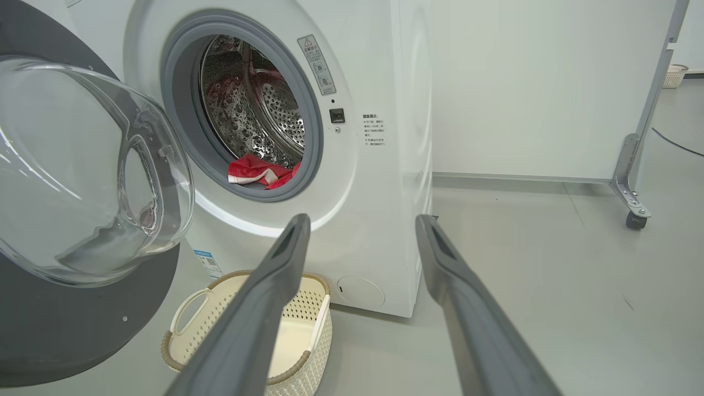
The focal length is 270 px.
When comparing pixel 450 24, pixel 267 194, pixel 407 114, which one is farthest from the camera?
pixel 450 24

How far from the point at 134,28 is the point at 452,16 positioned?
2.590 ft

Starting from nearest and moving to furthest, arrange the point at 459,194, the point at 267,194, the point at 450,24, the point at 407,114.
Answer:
the point at 407,114, the point at 267,194, the point at 450,24, the point at 459,194

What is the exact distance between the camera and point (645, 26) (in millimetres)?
672

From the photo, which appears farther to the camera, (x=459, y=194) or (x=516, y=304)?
(x=459, y=194)

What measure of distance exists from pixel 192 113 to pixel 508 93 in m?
0.877

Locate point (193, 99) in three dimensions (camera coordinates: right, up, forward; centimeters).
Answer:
(-31.3, 23.4, 53.0)

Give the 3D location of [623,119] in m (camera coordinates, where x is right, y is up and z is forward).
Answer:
(0.821, 0.300, 0.786)

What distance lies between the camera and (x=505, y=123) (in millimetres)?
880

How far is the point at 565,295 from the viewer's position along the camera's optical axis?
585 mm

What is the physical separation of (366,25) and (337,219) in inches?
11.55

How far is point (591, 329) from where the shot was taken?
1.661 feet

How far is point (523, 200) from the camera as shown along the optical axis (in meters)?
0.942

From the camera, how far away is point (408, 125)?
1.416 ft

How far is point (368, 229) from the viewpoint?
1.597 feet

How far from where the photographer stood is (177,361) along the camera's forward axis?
18.29 inches

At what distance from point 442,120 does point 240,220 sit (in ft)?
2.398

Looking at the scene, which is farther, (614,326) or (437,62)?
(437,62)

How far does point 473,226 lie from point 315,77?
0.682m

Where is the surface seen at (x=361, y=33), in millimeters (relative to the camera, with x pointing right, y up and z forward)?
(11, 221, 322)

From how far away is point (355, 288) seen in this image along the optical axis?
589 mm

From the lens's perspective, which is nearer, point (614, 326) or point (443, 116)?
point (614, 326)

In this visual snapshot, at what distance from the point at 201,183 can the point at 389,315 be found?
1.684 ft
